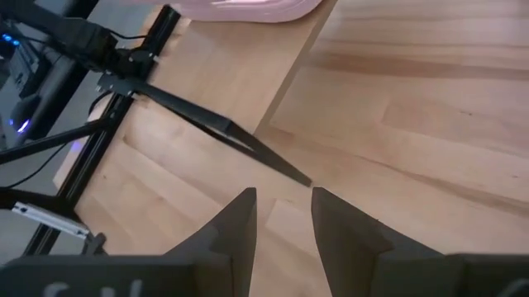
gripper lateral delta to the pale pink slide at [256, 13]: 1.8cm left
Own-frame vertical gripper shift toward the pale pink slide at [256, 13]: up
